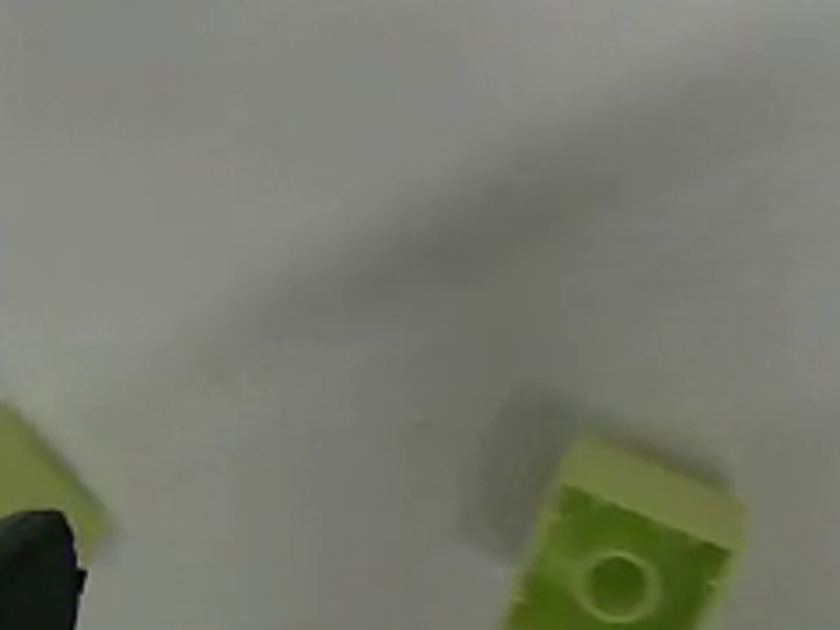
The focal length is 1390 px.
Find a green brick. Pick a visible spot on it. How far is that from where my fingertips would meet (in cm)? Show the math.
Where the fingertips would meet: pixel (469, 532), depth ≈ 14.9 cm
Green brick: pixel (638, 544), depth ≈ 22.2 cm
Forward = object depth - fingertip depth = 22.2 - 14.9 = 7.3 cm
Right of the fingertips ≈ 2.5 cm
Down from the fingertips ≈ 1.1 cm
Distance = √(forward² + right² + down²) = √(7.3² + 2.5² + 1.1²) = 7.8 cm
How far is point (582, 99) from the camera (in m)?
0.223
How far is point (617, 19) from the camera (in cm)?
21.8
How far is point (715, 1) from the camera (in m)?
0.215
